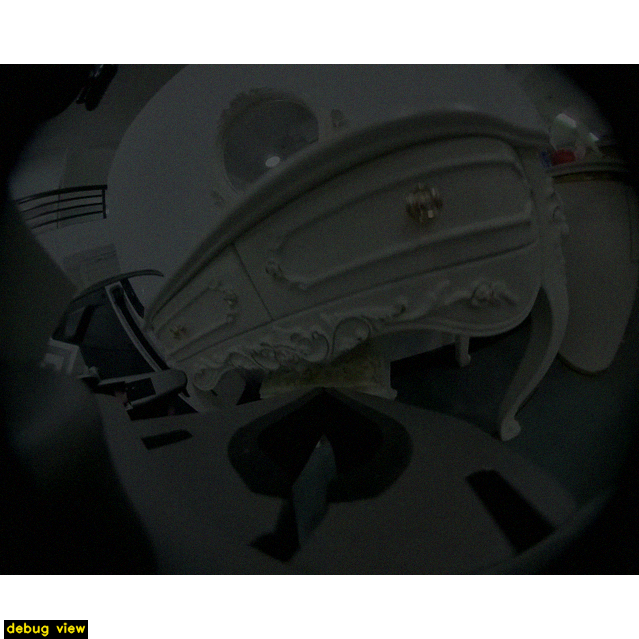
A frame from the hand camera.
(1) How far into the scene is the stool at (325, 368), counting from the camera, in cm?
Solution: 33.7 centimeters
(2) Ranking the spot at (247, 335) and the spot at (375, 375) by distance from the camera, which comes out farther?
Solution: the spot at (375, 375)
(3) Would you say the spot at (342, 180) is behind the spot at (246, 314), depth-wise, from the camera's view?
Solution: no
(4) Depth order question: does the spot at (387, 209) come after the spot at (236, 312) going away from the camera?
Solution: no
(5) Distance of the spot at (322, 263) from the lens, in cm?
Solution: 15.3 centimeters
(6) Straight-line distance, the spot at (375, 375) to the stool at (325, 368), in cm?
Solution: 11.3 centimeters
